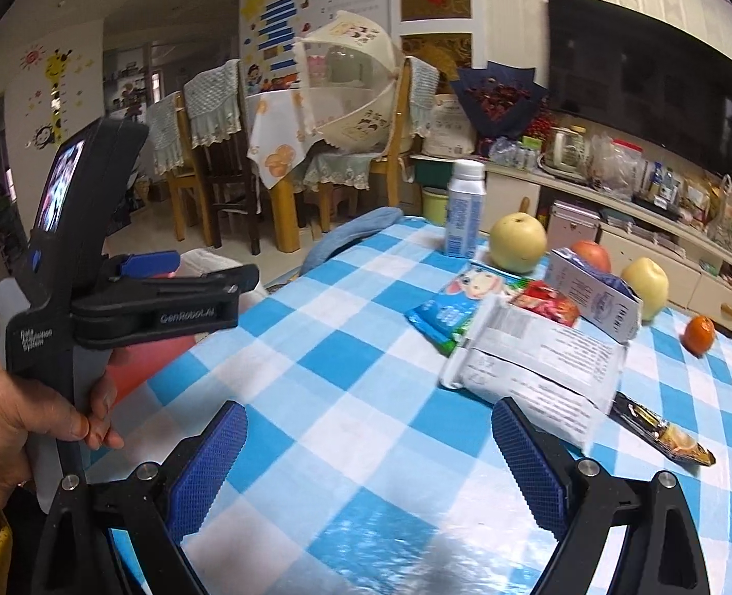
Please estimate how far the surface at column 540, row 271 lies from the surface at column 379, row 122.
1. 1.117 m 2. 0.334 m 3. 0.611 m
1.
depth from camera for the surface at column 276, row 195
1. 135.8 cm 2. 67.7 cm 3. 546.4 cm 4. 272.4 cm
1.
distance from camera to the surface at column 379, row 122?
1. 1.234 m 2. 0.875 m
1.
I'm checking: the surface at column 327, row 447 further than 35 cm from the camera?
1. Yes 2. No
2.
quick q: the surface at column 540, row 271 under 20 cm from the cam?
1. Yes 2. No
2.
